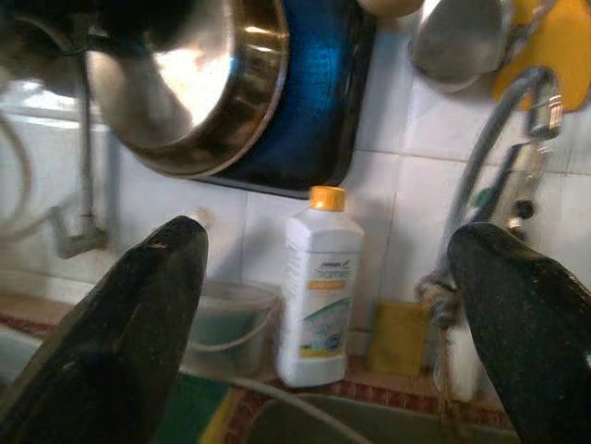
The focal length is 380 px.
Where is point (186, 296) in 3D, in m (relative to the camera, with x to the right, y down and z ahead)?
(-0.025, 0.018, 0.085)

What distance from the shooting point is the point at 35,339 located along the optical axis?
0.481 metres

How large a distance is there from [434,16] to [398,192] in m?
0.199

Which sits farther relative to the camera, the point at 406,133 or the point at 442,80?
the point at 406,133

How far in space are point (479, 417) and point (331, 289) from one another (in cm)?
22.7

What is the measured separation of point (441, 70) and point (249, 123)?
215 millimetres

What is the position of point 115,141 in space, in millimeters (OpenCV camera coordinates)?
(-253, -107, 522)

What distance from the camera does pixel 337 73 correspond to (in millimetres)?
413

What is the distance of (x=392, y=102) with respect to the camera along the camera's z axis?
459 mm

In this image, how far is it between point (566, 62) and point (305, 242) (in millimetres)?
340

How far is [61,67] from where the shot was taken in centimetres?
51.7

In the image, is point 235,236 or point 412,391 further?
point 235,236

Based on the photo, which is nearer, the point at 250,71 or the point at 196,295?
the point at 196,295

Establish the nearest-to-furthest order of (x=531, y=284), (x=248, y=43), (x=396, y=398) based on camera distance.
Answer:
(x=531, y=284) → (x=248, y=43) → (x=396, y=398)

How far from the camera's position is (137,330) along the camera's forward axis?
61 mm

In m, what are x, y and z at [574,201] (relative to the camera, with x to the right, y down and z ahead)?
(0.335, -0.019, 0.443)

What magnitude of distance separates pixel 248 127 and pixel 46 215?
364 mm

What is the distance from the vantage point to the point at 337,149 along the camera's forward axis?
43.5 centimetres

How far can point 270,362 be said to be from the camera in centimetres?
45.4

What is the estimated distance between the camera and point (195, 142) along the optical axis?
0.421 metres

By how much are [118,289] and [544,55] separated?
48.6 centimetres

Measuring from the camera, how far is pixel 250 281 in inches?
20.29

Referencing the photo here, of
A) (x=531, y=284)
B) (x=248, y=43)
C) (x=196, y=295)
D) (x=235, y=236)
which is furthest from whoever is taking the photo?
(x=235, y=236)
